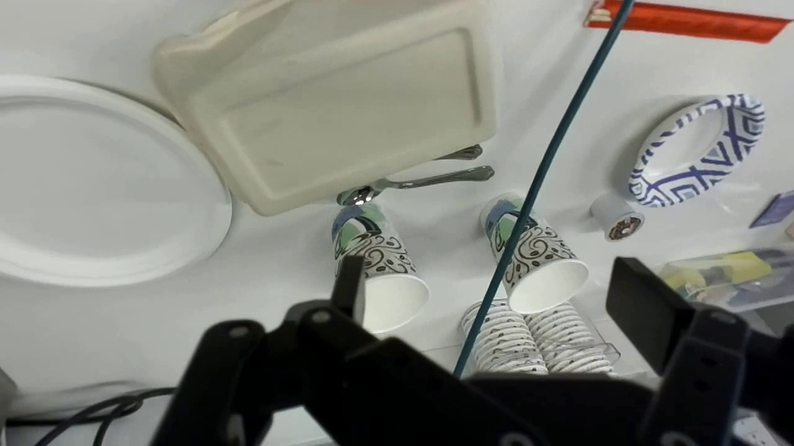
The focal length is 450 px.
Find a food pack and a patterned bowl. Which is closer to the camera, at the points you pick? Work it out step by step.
Food pack: pixel (353, 118), depth ≈ 29.8 cm
Patterned bowl: pixel (698, 149), depth ≈ 53.1 cm
Comparison: 29.8 < 53.1
Answer: food pack
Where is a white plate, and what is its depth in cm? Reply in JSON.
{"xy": [105, 186], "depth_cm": 37.1}
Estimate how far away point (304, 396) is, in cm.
11.6
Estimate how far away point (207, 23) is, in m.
0.306
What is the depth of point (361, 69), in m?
0.278
